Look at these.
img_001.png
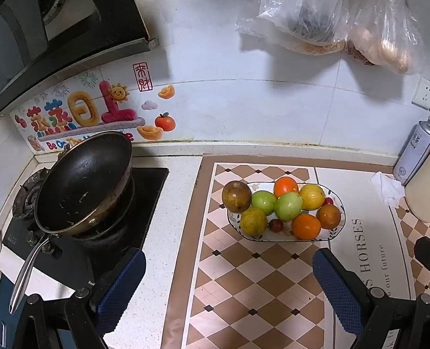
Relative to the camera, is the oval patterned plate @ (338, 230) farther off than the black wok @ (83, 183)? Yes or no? No.
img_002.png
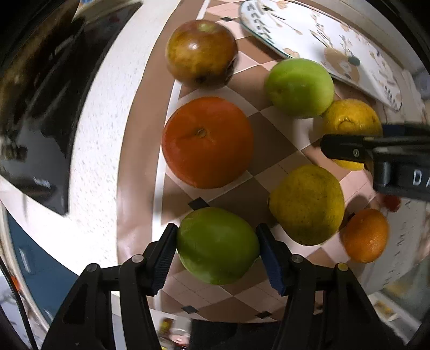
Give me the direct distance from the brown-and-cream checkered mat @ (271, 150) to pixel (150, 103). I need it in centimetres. Around 11.0 centimeters.
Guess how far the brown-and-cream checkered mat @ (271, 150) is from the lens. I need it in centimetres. Around 12.2 centimeters.
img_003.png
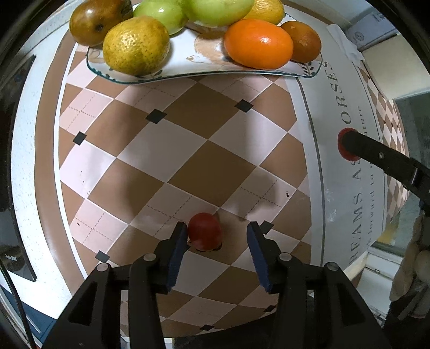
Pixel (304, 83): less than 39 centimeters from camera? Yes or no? Yes.
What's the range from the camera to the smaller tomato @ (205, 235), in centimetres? Around 11.5 centimeters.
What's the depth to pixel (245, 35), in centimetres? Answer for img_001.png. Around 35.2 centimeters.
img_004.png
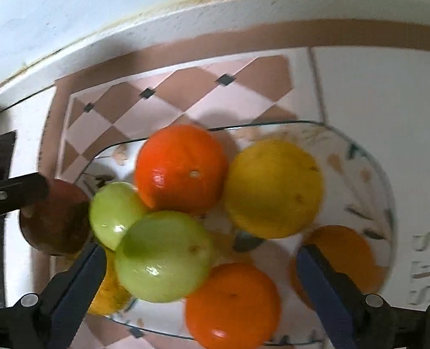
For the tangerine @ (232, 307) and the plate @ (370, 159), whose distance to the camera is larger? The plate.
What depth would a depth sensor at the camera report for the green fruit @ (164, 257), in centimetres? Around 12.1 centimeters.
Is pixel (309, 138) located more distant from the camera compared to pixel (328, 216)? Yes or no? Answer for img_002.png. Yes.
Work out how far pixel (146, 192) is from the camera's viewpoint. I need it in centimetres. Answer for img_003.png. Around 13.0 centimeters.
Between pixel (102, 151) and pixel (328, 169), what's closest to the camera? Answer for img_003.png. Pixel (102, 151).
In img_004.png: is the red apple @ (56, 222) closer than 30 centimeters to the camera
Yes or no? Yes.
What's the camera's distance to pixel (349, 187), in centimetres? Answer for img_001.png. Around 47.5 centimeters.
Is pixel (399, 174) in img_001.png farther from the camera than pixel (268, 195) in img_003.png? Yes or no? Yes.
